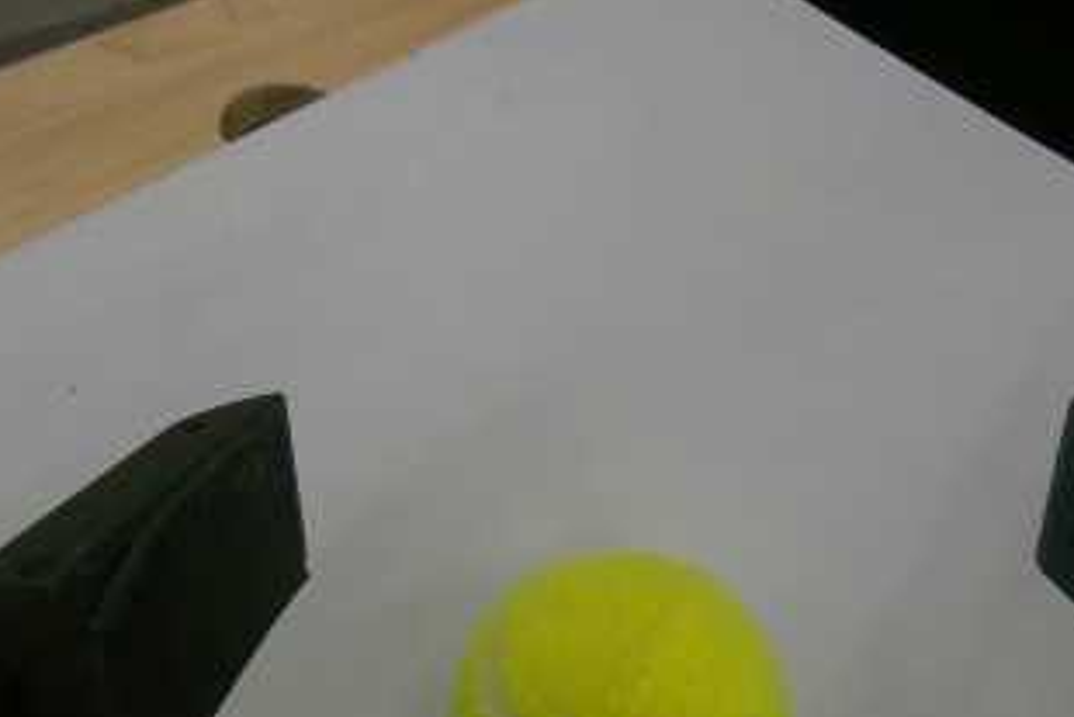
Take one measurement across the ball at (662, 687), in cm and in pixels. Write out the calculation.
Actual size ≈ 6.0 cm
Endpoints: (455, 687), (784, 687)
Apparent size = 784 - 455 = 329 px
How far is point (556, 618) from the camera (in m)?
0.133
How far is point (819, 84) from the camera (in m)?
0.344
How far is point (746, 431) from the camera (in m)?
0.237
